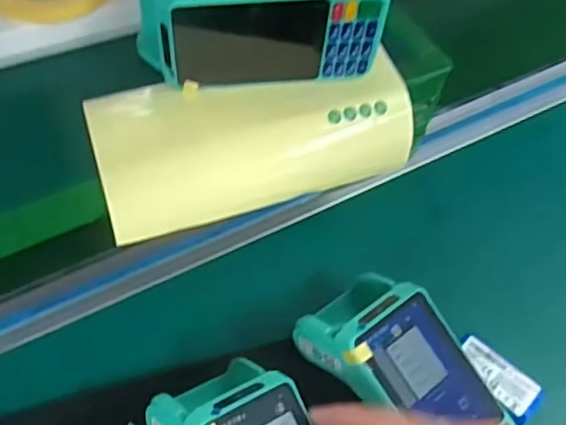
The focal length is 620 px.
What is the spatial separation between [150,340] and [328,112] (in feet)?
0.75

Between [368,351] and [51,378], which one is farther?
[51,378]

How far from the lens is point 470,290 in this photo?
0.71 m

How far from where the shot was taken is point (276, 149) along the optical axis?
0.44 metres

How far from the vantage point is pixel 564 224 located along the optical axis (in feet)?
2.23

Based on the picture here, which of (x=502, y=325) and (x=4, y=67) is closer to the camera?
(x=4, y=67)

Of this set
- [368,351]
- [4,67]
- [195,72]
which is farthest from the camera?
[195,72]

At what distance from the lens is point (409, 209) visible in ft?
1.81

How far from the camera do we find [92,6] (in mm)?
442

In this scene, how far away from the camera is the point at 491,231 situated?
707 mm

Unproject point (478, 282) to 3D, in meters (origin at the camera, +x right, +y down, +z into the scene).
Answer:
(0.220, 0.080, 0.707)

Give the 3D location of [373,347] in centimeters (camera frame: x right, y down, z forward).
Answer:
(5.7, 8.5, 39.0)

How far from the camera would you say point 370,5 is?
1.338 feet

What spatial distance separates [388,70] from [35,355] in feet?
1.11

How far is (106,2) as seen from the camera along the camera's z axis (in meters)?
0.44

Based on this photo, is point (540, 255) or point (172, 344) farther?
point (540, 255)

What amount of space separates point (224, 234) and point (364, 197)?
124 millimetres

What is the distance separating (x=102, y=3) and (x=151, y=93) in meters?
0.07

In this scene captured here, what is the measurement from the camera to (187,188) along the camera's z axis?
0.42 metres

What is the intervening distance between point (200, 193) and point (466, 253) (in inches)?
15.51

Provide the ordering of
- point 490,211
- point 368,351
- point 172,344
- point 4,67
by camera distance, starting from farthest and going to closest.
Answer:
point 490,211, point 172,344, point 4,67, point 368,351

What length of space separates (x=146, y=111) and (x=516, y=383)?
322 millimetres

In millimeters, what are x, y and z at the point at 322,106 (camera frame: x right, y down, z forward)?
(27, -74, 446)
